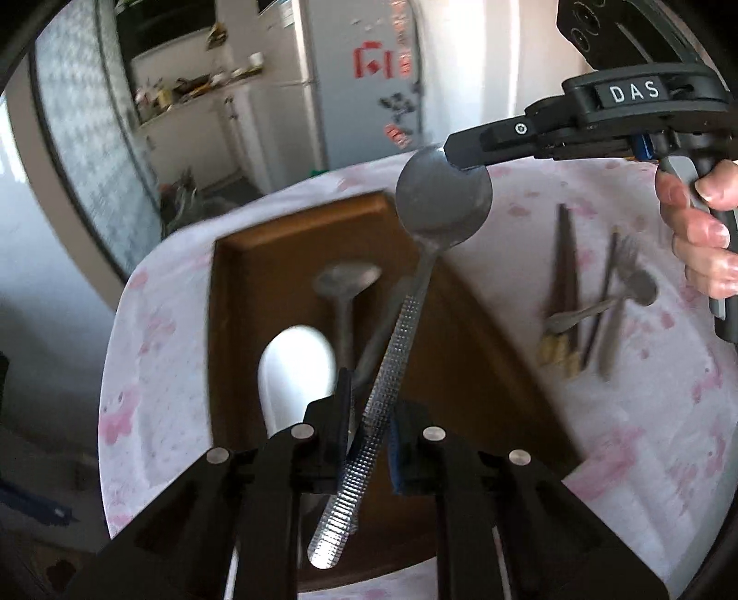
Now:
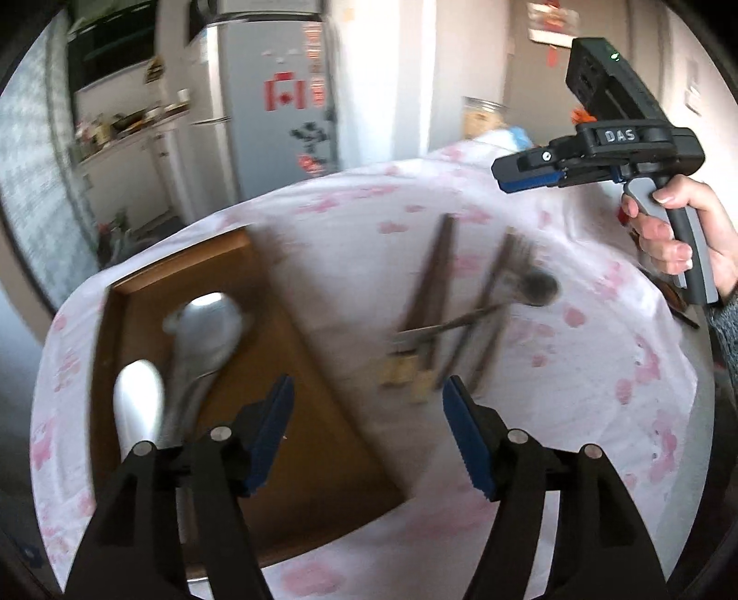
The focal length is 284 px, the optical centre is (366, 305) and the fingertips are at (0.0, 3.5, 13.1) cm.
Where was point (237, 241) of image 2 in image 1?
[375, 204]
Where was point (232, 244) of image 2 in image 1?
[368, 207]
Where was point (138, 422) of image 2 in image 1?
[293, 397]
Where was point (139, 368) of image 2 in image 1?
[298, 335]
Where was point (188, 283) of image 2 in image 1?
[317, 244]
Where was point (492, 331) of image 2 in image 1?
[614, 323]
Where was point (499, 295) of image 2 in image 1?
[616, 290]
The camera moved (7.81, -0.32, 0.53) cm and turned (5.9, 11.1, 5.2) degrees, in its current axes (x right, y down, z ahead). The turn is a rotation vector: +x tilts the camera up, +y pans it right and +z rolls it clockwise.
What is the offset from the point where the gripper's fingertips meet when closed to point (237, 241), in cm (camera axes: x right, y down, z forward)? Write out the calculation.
Match in image 1: (375, 204)
Lens distortion: too large to triangulate
Depth by eye ≈ 26.5 cm
Right of the camera ≈ -13.2 cm
Down from the camera ≈ -6.5 cm
Offset = (right, down, depth) − fingertips = (-13.2, -6.5, 26.5) − (0.0, 3.5, 13.1) = (-13.2, -10.0, 13.4) cm
Between the fingers? no
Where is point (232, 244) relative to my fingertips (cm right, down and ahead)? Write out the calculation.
Match in image 1: (368, 207)
Lens distortion: too large to triangulate
Depth by eye ≈ 26.4 cm
Right of the camera ≈ -13.7 cm
Down from the camera ≈ -6.2 cm
Offset = (right, down, depth) − fingertips = (-13.7, -6.2, 26.4) − (0.0, 3.5, 13.1) = (-13.7, -9.7, 13.3) cm
Between the fingers? no
